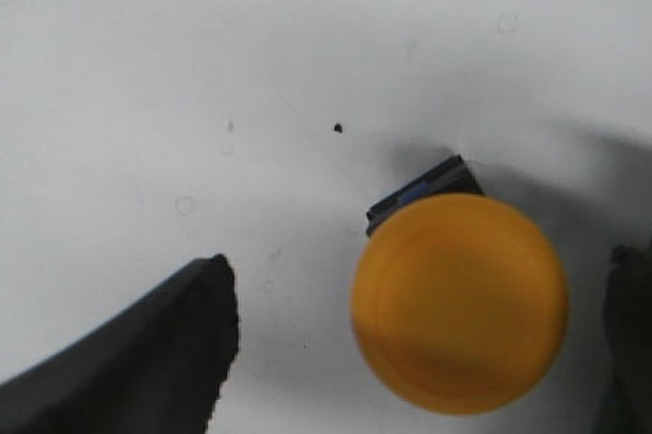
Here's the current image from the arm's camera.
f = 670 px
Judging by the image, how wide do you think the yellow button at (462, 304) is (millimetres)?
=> Roughly 38 mm
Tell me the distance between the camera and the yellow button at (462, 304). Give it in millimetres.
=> Roughly 116 mm
